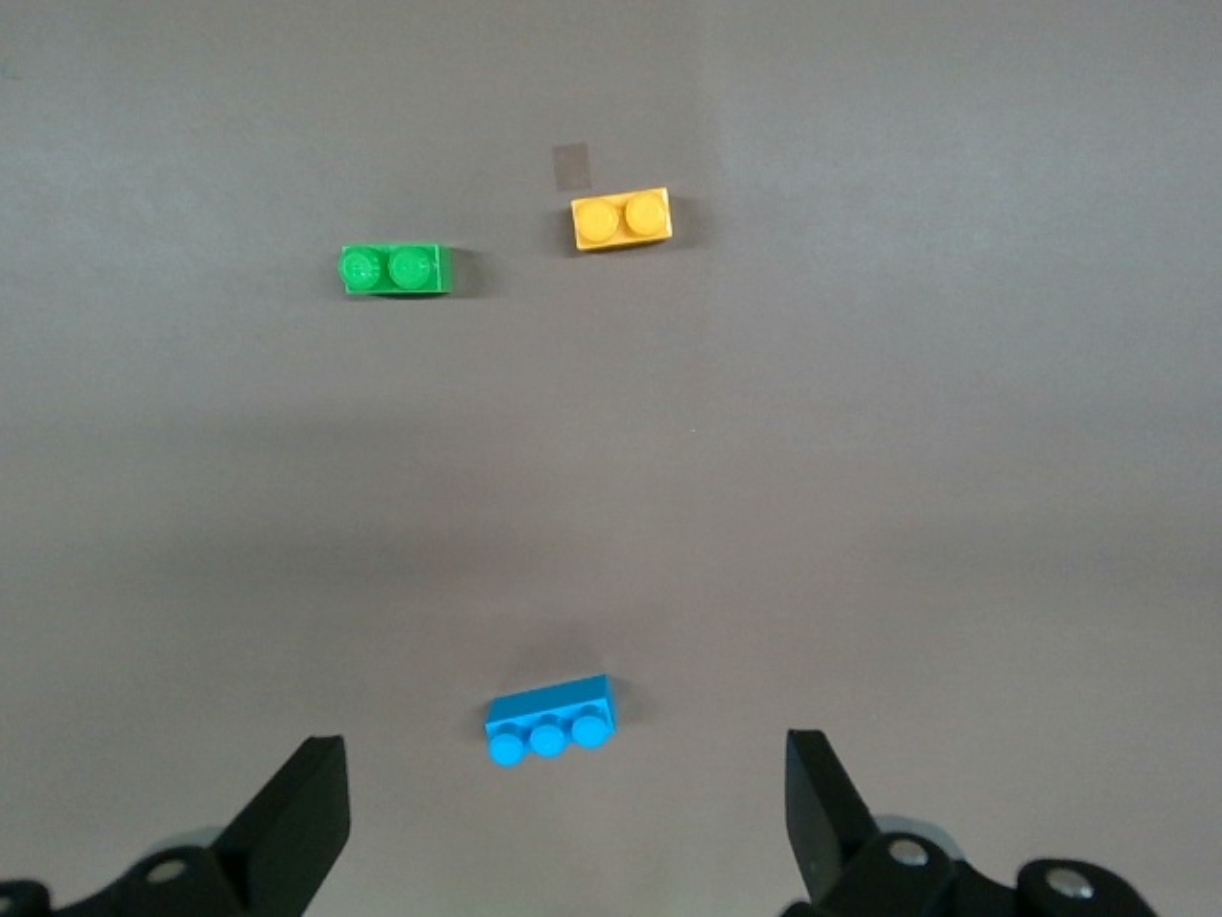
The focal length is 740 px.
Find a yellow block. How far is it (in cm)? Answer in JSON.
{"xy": [634, 218], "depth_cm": 47.2}
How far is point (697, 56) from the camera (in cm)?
48.9
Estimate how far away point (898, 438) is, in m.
0.546
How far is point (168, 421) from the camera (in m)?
0.540
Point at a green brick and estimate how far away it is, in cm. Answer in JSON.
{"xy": [375, 268], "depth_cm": 46.8}
